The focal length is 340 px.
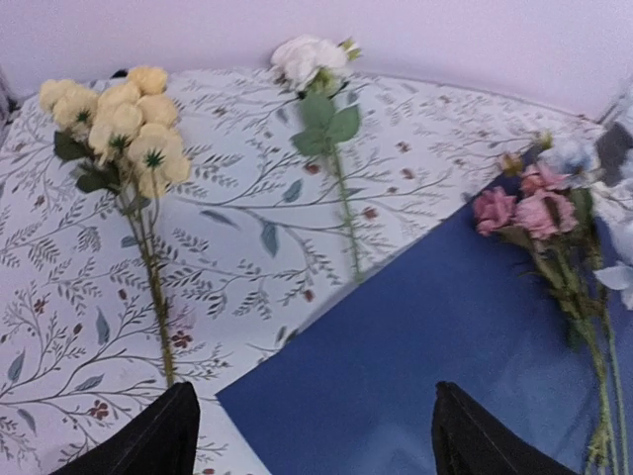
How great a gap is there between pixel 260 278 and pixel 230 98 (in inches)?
8.82

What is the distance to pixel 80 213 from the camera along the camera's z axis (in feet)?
0.882

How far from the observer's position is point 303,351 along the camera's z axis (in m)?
0.244

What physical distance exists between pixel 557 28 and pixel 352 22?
0.353 m

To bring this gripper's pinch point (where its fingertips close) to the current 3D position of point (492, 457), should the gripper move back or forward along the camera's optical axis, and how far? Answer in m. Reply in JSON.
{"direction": "back", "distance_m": 0.039}

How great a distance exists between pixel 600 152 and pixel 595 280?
255 mm

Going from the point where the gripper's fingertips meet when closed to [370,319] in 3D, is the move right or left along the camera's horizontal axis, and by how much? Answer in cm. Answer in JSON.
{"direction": "right", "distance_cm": 4.6}

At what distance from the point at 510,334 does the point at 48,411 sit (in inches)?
16.20

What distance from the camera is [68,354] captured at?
21.0cm

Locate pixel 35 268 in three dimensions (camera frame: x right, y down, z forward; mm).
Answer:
(-255, 33, 235)

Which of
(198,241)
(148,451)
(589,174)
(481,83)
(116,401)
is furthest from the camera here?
(481,83)

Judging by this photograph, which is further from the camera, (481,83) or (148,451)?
(481,83)

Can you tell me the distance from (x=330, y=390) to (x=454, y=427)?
0.171 metres

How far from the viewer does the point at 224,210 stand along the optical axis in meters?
0.295

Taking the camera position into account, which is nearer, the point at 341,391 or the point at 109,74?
the point at 341,391

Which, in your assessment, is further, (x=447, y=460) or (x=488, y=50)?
(x=488, y=50)

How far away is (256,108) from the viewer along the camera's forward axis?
0.365 meters

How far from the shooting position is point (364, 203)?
12.71 inches

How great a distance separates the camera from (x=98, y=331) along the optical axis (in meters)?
0.224

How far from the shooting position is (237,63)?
15.99 inches

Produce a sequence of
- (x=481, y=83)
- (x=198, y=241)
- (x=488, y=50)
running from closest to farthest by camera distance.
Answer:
(x=198, y=241), (x=488, y=50), (x=481, y=83)

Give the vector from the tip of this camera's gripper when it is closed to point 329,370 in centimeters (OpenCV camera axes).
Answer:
(1.2, 5.2, 14.6)

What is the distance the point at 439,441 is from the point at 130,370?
0.225m

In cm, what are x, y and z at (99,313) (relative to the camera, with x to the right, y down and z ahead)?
(-17.4, 6.5, 23.1)

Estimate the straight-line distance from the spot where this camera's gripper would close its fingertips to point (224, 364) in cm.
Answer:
16.1

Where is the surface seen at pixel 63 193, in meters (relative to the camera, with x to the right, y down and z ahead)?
(-0.252, -0.040, 0.275)

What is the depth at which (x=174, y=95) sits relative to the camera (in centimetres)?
35.8
